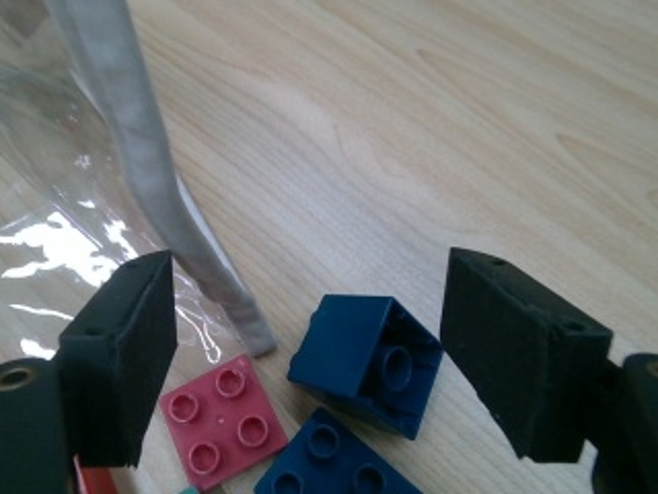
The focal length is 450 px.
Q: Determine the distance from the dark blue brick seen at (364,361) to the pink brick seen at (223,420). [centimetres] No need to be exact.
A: About 5 centimetres.
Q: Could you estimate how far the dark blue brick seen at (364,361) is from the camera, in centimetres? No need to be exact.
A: 12 centimetres, roughly.
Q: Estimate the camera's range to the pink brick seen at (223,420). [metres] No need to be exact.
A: Maybe 0.14 metres.
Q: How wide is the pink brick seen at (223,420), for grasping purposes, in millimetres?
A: roughly 31 millimetres
